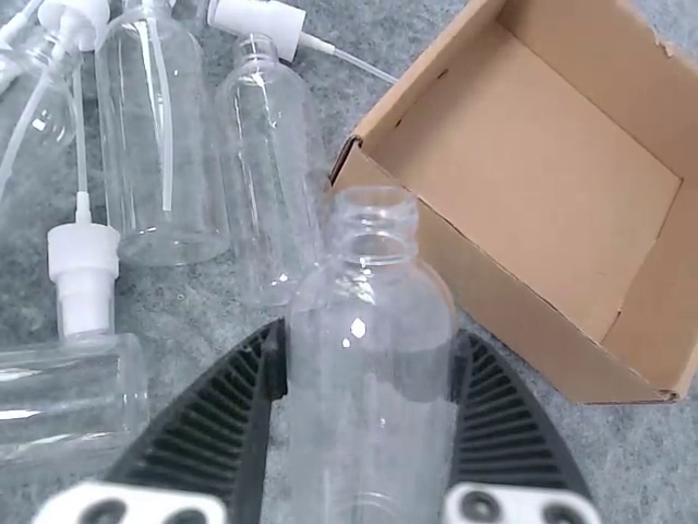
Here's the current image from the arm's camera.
- Which is further off, the uncapped bottle at (371, 274) or the cardboard box at (567, 186)?
- The farther one is the cardboard box.
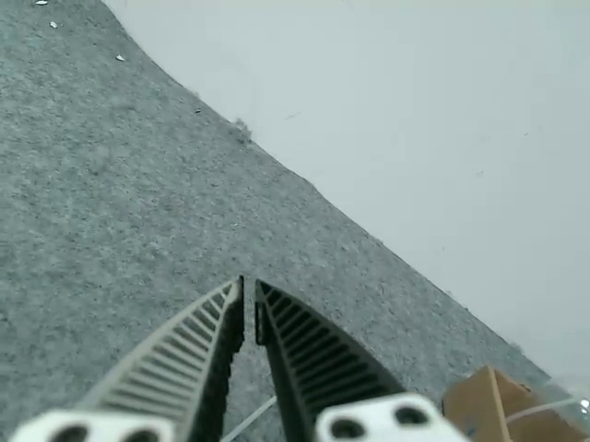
- Which is further off, the surface at (86, 335) or the white wall at (416, 120)?
- The farther one is the white wall at (416, 120).
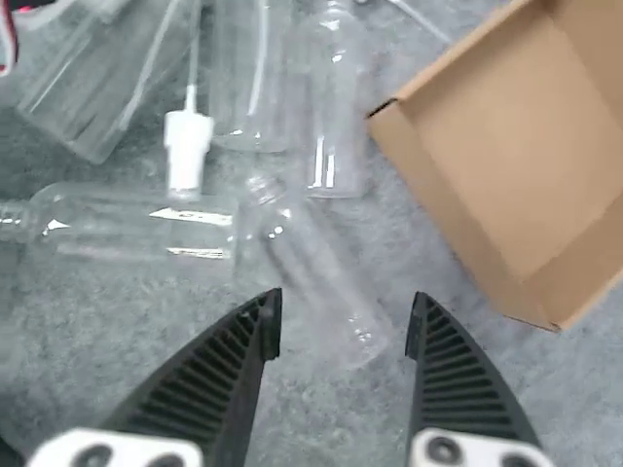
- Which is further off, the surface at (497, 118) or the surface at (34, 314)?
- The farther one is the surface at (497, 118).
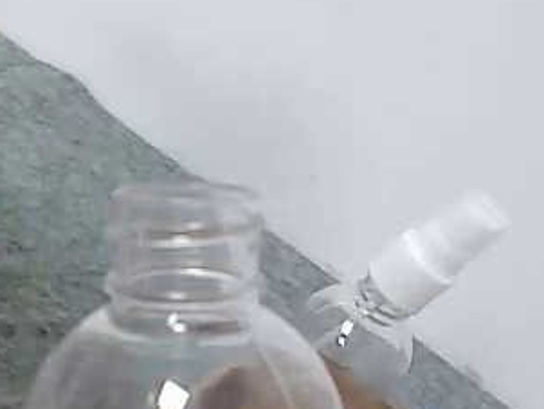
- Which is further off, the surface at (485, 292) or the open-necked bottle at (181, 397)?
- The farther one is the surface at (485, 292).
